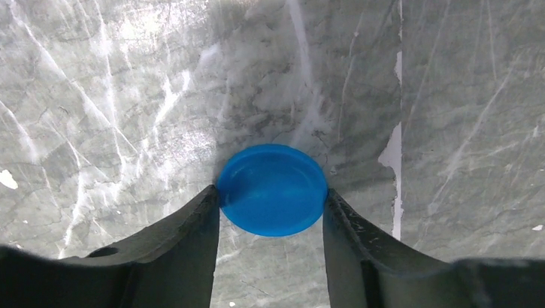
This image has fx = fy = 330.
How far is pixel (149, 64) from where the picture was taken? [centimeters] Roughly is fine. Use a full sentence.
Pixel (149, 64) is at a depth of 12 cm.
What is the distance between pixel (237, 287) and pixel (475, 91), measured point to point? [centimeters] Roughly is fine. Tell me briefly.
Straight-line distance, pixel (237, 287) to pixel (475, 91): 16 cm.
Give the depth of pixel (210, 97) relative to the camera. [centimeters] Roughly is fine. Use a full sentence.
Relative to the camera, pixel (210, 97) sits at a depth of 13 cm.
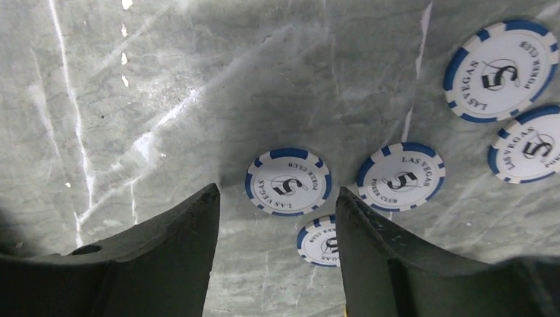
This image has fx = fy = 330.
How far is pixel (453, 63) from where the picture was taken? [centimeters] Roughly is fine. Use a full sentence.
Pixel (453, 63) is at a depth of 12 cm.
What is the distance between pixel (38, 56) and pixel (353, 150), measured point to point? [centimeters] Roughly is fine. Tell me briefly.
Straight-line distance, pixel (38, 56) to pixel (353, 150): 13 cm.
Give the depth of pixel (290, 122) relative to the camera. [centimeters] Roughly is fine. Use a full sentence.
Relative to the camera, pixel (290, 122) sits at a depth of 14 cm.
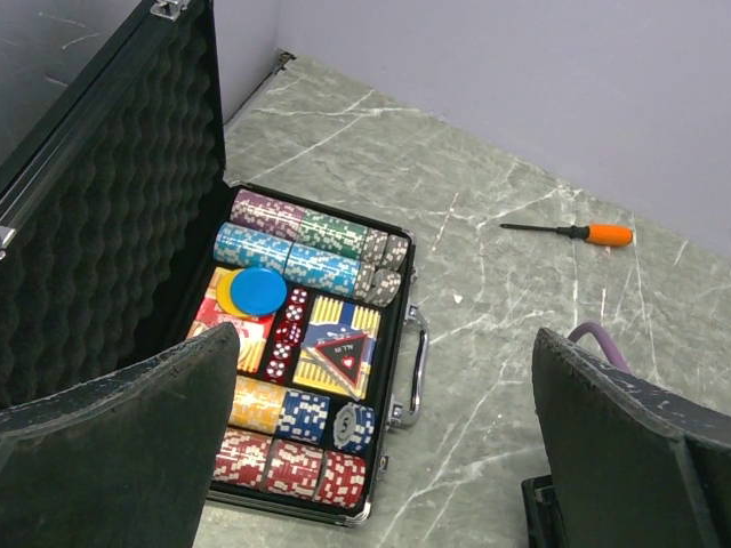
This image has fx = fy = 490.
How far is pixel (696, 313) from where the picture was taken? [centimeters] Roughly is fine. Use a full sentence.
Pixel (696, 313) is at a depth of 62 cm.
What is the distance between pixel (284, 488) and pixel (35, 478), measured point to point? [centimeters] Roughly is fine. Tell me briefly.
Straight-line distance, pixel (284, 488) to pixel (35, 478): 34 cm.
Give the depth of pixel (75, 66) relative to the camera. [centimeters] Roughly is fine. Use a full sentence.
Relative to the camera, pixel (75, 66) sits at a depth of 37 cm.
